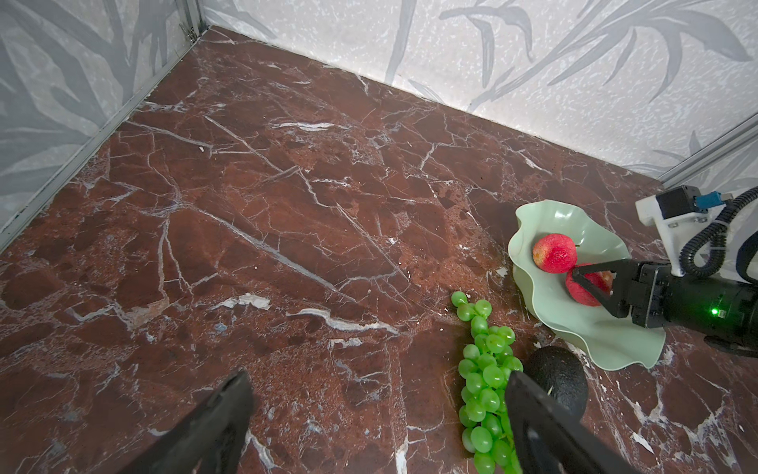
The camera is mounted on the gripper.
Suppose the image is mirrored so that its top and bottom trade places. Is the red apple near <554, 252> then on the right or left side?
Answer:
Right.
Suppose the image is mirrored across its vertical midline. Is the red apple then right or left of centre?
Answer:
Left.
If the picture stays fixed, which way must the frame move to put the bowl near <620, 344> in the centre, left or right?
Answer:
Right.
